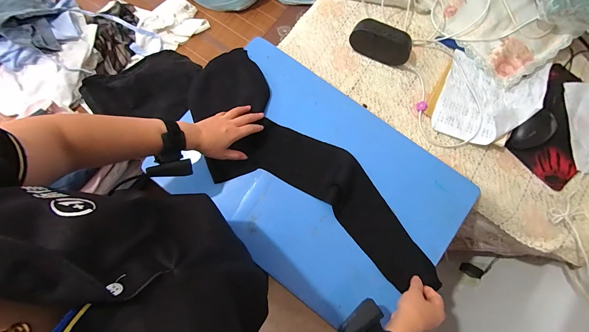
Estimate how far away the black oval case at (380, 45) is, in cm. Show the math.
Opposite edges: (351, 31), (410, 55)
Actual span ≈ 14.2 cm
Span in pixels = √((410 − 351)² + (55 − 31)²) = 64 px
Focal length ≈ 280 px
Depth = focal length × actual span / span in pixels = 280 × 14.2 / 64 = 62.1 cm
